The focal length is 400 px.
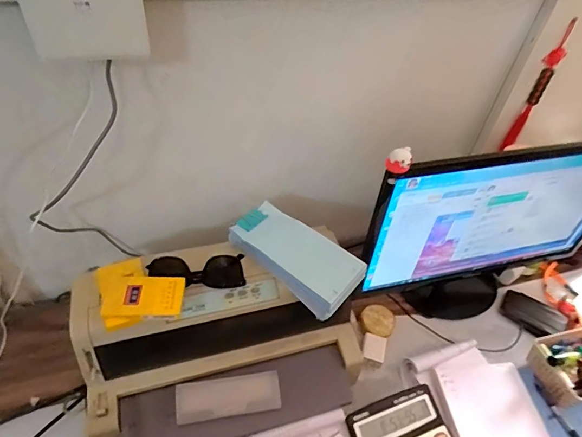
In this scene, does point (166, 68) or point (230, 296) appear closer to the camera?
point (166, 68)

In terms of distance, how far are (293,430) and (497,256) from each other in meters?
0.505

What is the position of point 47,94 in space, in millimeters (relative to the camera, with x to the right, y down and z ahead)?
(-317, -161, 526)

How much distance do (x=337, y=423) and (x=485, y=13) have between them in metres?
0.705

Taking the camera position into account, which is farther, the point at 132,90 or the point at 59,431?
the point at 59,431

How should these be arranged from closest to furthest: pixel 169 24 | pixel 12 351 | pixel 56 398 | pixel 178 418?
pixel 169 24 → pixel 178 418 → pixel 56 398 → pixel 12 351

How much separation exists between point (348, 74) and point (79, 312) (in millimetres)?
573

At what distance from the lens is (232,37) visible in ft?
1.884

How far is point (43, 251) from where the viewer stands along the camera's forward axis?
0.733 metres

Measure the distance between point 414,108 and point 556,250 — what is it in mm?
427

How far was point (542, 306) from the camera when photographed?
0.867 m

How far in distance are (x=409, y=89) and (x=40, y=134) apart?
0.626m

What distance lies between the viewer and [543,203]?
704 mm

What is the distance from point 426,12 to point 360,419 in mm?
664

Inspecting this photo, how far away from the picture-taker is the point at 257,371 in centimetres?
62.2

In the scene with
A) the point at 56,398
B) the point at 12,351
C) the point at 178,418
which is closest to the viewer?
the point at 178,418

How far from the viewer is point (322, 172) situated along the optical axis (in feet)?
2.819

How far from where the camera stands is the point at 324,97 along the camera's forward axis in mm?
738

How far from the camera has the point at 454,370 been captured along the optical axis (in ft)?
2.349

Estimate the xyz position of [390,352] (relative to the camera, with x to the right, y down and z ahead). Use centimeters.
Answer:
(19.2, 25.7, 77.6)

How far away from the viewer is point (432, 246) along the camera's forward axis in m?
0.703

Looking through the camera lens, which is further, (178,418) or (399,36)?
(399,36)

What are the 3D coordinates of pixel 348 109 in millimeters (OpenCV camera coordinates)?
(111, -209, 774)
